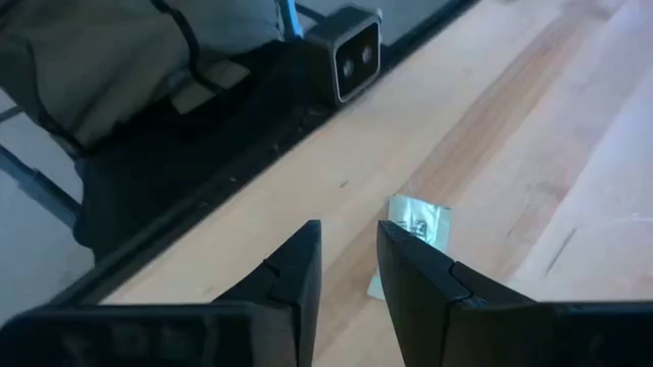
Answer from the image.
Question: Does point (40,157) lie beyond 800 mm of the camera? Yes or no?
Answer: No

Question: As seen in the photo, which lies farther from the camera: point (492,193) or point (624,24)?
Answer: Point (624,24)

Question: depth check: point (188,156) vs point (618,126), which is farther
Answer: Point (188,156)

